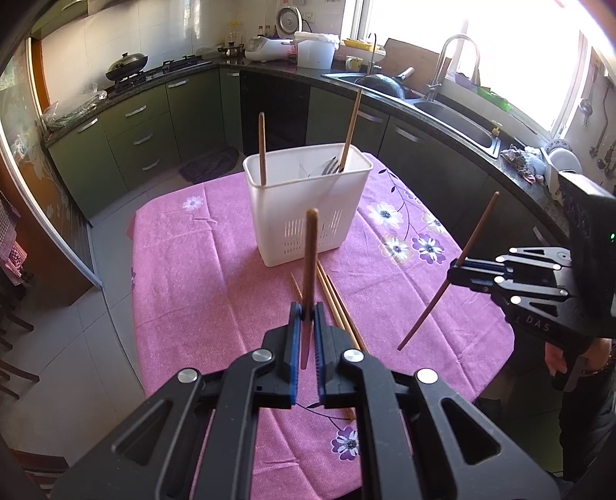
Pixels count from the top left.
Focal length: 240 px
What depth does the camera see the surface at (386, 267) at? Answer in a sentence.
The distance from the camera to the surface at (386, 267) comes out to 0.368 m.
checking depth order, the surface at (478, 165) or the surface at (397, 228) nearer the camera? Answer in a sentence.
Of the surface at (478, 165) and the surface at (397, 228), the shallower in depth is the surface at (397, 228).
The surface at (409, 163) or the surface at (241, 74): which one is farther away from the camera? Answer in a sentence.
Checking the surface at (409, 163) against the surface at (241, 74), the farther from the camera turns out to be the surface at (241, 74).
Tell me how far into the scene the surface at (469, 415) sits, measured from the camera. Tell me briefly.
The surface at (469, 415) sits 0.043 m from the camera.
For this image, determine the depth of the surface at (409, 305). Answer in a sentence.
The distance from the camera to the surface at (409, 305) comes out to 0.330 m.
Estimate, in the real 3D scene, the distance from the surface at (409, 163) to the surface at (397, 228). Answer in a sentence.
The estimated distance from the surface at (397, 228) to the surface at (409, 163) is 0.490 m.
